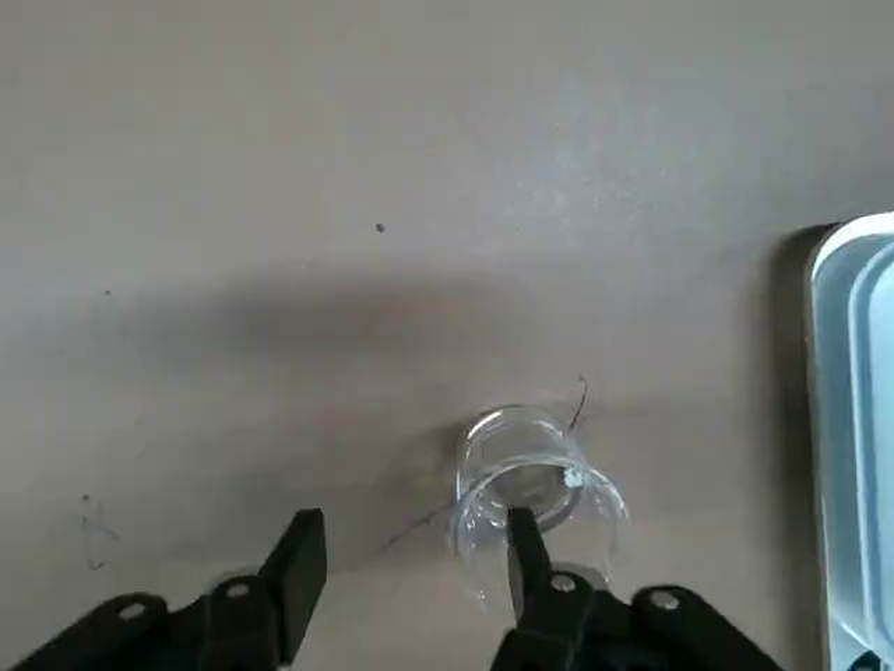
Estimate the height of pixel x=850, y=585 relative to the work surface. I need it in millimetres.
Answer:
Approx. 27 mm
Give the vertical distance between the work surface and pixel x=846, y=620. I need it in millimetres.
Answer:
Approx. 24 mm
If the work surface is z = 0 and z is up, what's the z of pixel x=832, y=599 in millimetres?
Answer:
Approx. 20 mm
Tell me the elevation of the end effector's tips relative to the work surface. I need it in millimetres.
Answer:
Approx. 50 mm
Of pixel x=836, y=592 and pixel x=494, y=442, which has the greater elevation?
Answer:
Pixel x=836, y=592
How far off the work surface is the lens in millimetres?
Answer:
Approx. 196 mm
